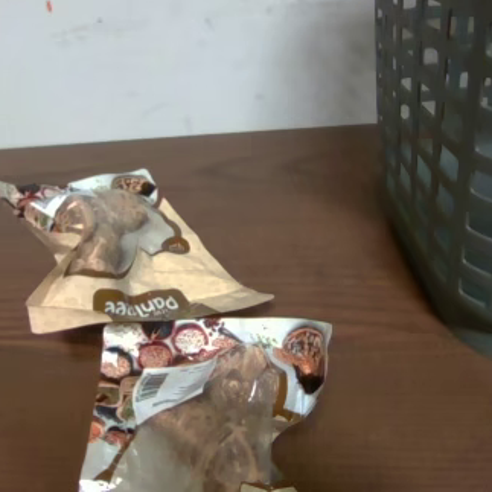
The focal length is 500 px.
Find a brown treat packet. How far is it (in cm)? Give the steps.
Pixel: (212, 380)
Opposite edges: (96, 405), (314, 405)
Size in pixels = 314 - 96 = 218 px
Actual size ≈ 12.0 cm
Depth = focal length · actual size / size in pixels = 500 · 12.0 / 218 = 27.5 cm
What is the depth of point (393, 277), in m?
0.364
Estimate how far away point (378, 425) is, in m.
0.264
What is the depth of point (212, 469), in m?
0.212
